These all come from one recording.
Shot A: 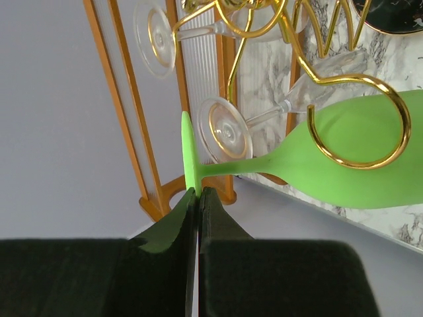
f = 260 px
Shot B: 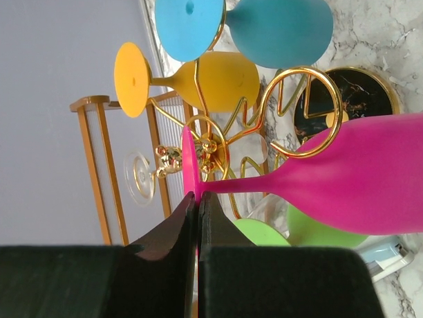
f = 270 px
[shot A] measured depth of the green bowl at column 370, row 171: 5.7 in
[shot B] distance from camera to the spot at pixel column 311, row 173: 6.1 in
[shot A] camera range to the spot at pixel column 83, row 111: 22.1 in
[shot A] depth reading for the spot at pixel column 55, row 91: 20.5 in
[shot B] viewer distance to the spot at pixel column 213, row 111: 14.0 in
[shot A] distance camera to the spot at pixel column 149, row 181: 21.0 in
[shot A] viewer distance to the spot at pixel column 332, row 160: 5.8 in
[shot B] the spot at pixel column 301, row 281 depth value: 1.2 in
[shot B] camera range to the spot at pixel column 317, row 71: 5.4 in
